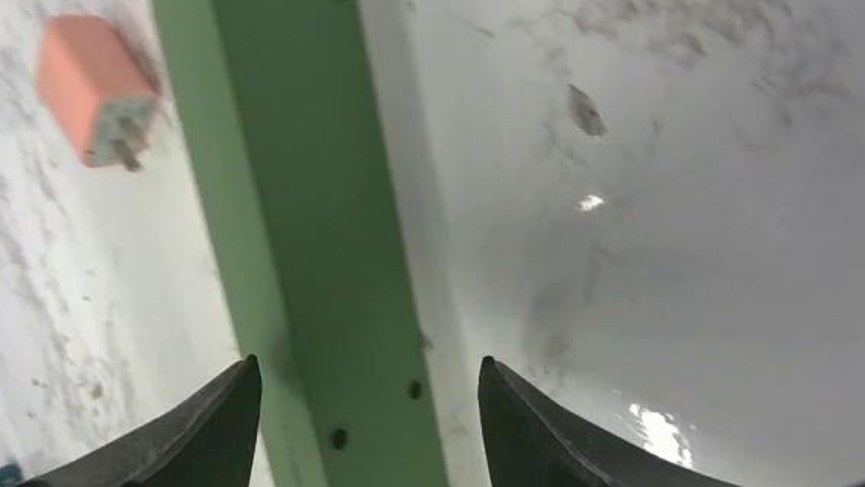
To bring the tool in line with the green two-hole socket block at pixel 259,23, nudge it left.
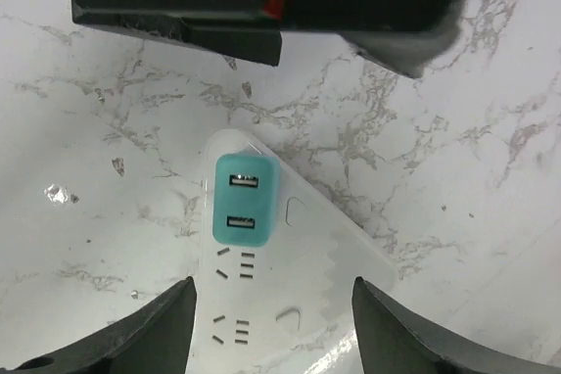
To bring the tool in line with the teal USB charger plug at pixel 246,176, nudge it left.
